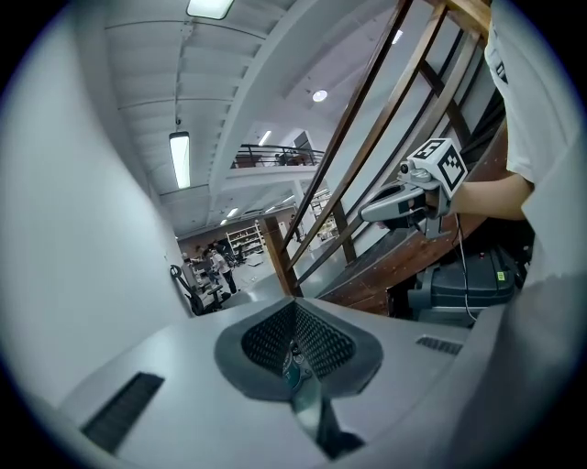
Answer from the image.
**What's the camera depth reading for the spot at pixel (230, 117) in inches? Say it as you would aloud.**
Forty-seven inches

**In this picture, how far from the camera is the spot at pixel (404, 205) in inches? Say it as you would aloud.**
Seven inches

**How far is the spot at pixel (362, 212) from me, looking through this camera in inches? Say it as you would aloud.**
Nine inches

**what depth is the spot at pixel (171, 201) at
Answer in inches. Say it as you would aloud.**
Ninety-one inches

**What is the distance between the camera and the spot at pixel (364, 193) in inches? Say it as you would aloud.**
Seventy-eight inches

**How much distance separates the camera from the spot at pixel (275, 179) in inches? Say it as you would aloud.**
One hundred forty-nine inches

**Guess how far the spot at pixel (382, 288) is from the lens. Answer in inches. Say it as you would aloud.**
Thirty-one inches

